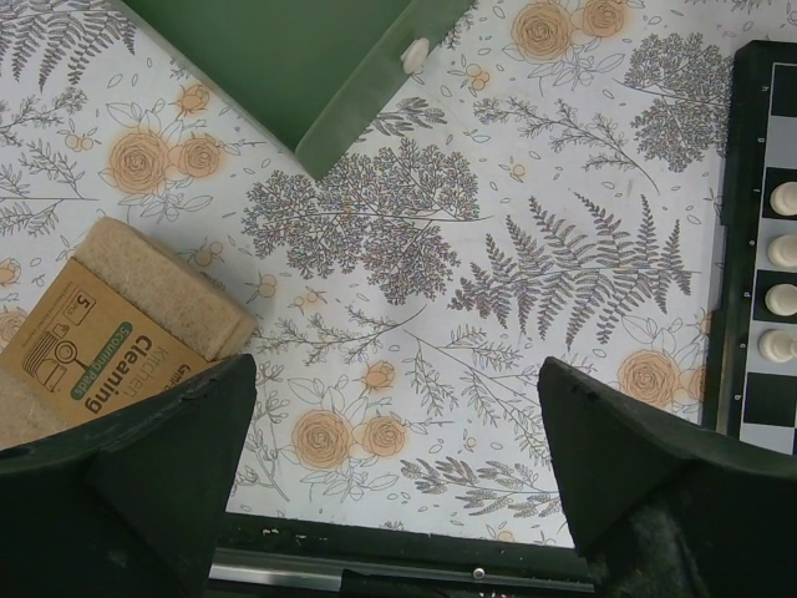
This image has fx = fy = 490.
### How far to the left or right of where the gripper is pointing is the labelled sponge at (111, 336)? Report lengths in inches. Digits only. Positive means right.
-6.2

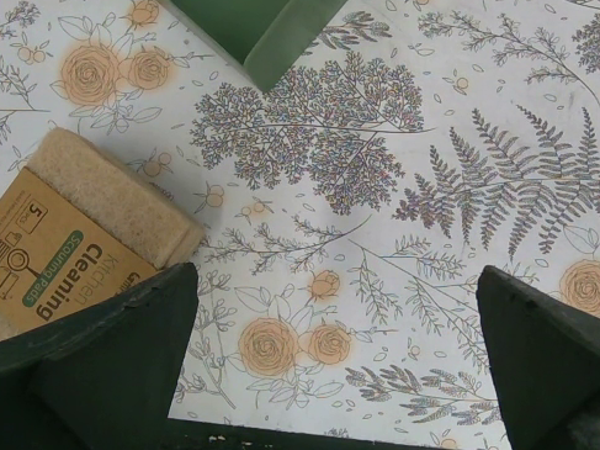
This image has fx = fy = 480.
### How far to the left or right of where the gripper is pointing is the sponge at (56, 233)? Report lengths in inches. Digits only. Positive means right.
-6.3

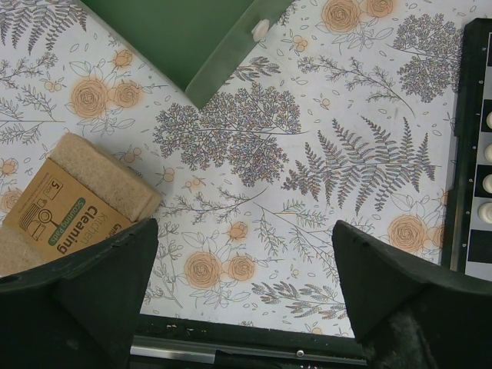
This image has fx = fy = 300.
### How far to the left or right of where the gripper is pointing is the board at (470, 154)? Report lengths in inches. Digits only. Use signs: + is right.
8.6

